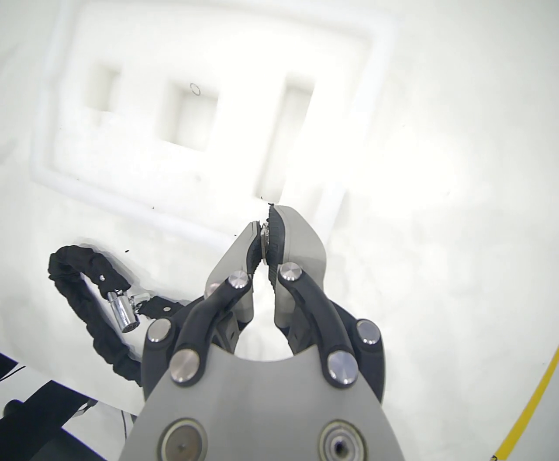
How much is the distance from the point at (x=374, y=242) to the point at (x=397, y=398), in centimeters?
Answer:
18.8 centimeters.
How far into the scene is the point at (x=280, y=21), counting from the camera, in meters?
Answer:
0.152 meters.
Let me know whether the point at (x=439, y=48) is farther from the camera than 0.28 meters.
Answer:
No.
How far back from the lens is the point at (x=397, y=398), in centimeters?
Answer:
22.1 centimeters.
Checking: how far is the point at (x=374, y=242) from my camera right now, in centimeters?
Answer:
19.9 centimeters.
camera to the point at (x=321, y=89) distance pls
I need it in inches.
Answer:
6.1 inches.
